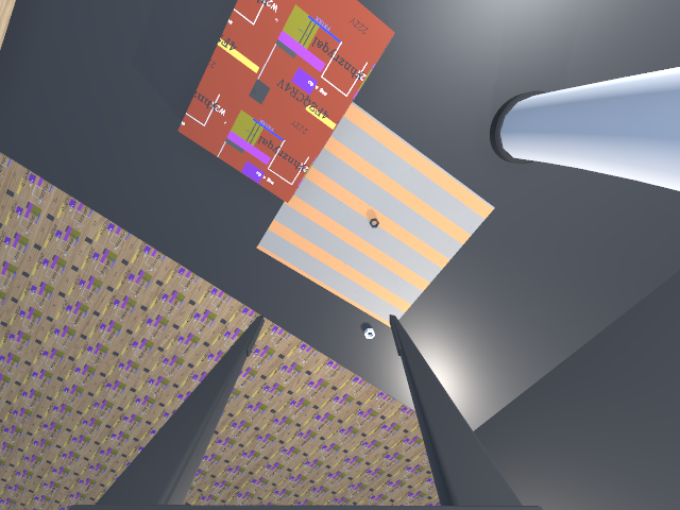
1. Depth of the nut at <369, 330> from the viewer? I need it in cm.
53.5 centimeters
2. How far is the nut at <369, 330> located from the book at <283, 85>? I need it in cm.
39.5 centimeters
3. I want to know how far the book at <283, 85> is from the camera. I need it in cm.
38.4 centimeters
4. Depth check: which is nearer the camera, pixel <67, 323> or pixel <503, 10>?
pixel <503, 10>
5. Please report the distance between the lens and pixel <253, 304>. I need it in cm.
52.8 centimeters
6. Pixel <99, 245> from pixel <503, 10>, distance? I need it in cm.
164.7 centimeters
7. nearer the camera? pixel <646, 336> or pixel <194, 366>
pixel <646, 336>
